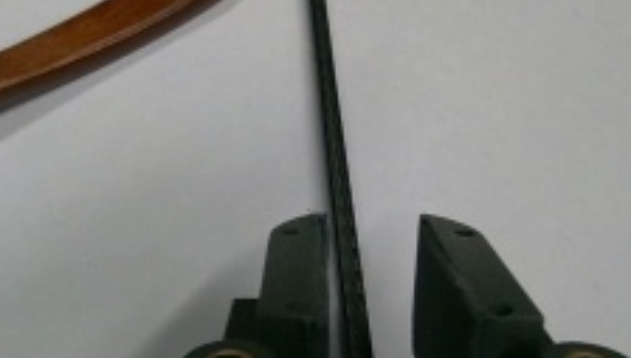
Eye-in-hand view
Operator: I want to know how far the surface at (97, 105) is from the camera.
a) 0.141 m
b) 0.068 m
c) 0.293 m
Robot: a) 0.141 m
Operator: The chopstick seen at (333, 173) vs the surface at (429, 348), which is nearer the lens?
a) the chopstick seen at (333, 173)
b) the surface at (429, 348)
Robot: b) the surface at (429, 348)
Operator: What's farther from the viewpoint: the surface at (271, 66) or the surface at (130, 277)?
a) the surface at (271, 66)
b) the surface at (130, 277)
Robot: a) the surface at (271, 66)
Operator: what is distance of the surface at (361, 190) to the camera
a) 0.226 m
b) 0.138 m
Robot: b) 0.138 m
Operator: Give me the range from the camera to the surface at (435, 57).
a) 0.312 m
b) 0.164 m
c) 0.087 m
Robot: b) 0.164 m
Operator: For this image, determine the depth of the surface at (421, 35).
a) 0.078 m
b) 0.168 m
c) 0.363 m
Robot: b) 0.168 m
